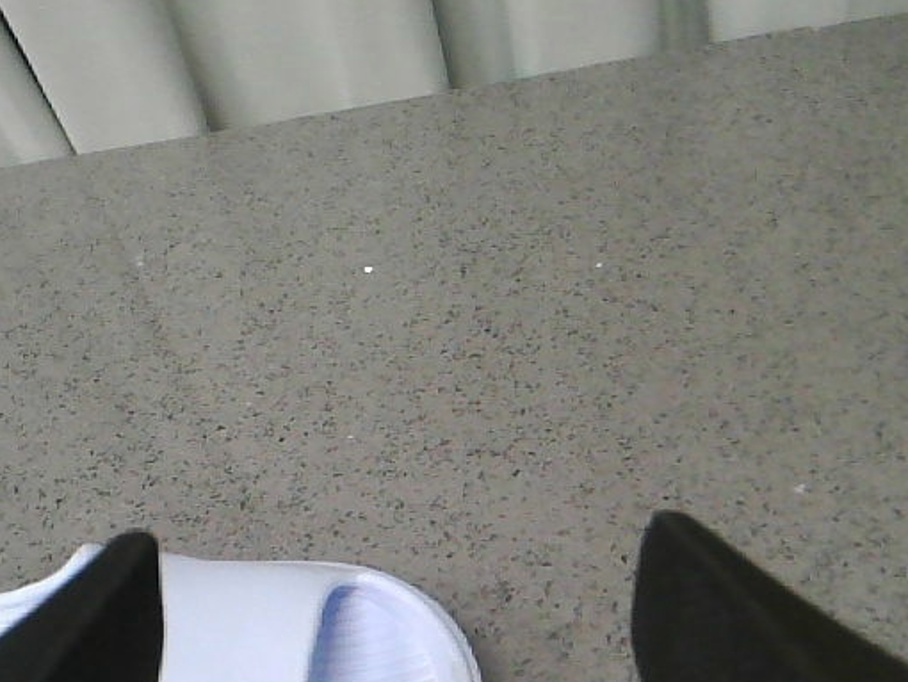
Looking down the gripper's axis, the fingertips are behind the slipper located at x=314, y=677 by 4.3 in.
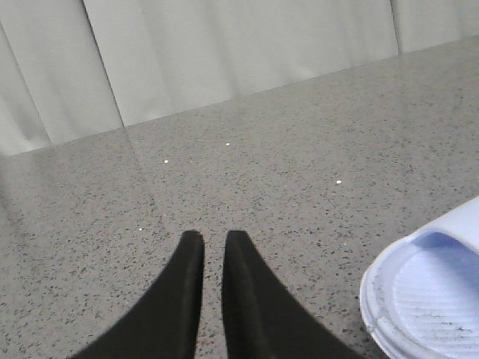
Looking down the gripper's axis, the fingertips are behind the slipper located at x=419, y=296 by 1.8 in.
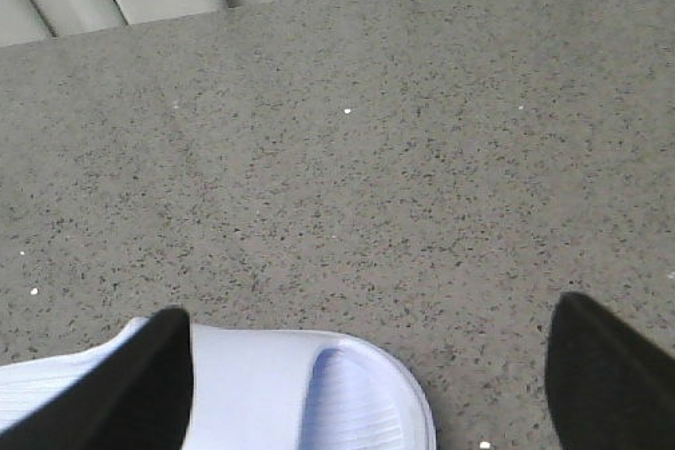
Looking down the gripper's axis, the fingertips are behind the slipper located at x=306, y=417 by 4.3 in.
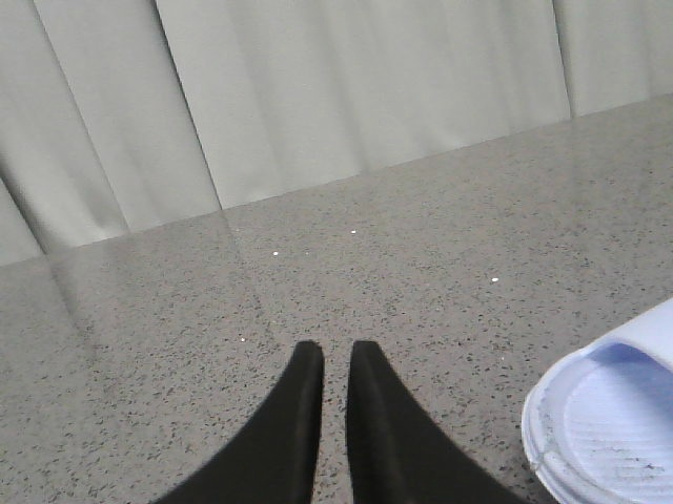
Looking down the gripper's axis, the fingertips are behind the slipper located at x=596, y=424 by 1.8 in.
